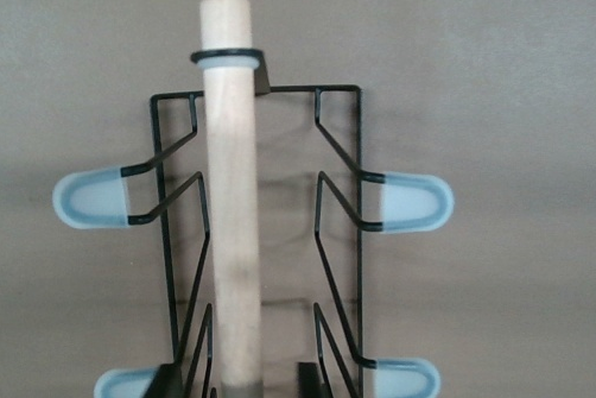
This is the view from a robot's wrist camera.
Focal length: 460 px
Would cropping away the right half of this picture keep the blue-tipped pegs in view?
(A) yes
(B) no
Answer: B
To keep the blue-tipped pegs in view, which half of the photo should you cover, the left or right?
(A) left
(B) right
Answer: A
